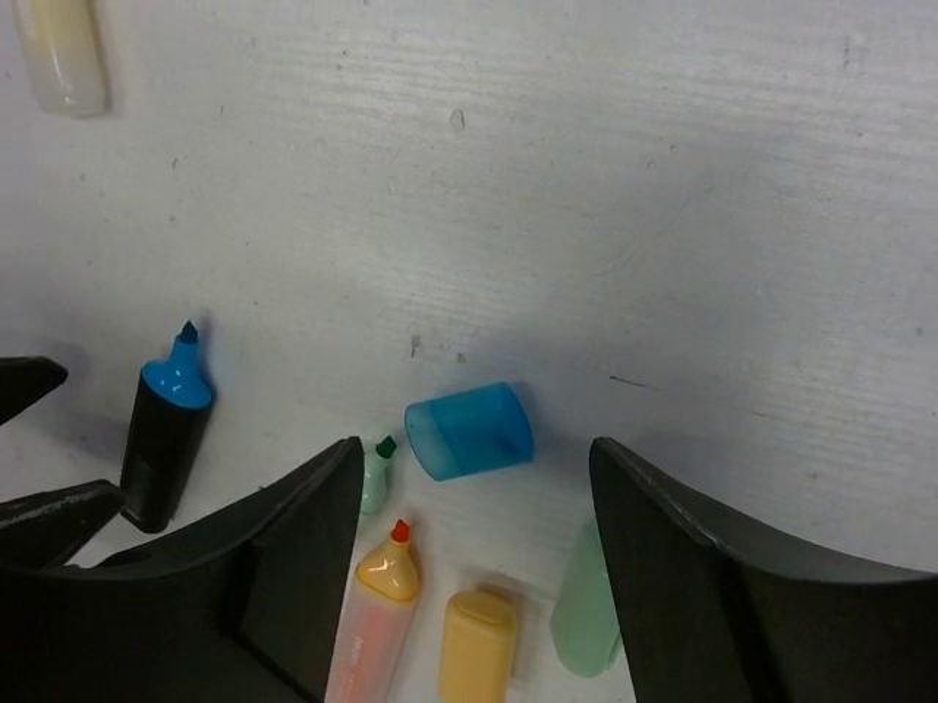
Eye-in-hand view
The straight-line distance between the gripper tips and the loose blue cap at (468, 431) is 1 cm.
